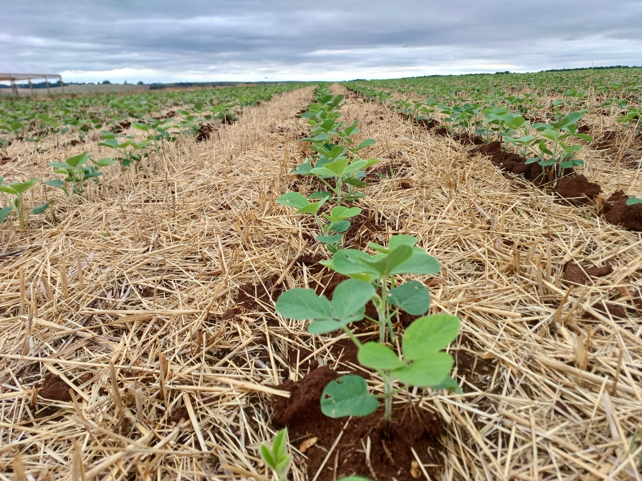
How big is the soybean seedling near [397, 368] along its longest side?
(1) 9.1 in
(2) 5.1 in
(2) 5.1 in
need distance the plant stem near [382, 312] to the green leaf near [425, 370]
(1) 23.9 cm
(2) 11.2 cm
(2) 11.2 cm
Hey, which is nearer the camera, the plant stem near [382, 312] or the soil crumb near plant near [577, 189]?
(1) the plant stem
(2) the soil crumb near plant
(1) the plant stem
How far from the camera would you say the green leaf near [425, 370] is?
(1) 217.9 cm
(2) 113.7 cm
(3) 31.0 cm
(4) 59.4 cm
(3) 31.0 cm
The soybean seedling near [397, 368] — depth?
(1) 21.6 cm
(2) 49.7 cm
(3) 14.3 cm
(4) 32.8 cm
(4) 32.8 cm
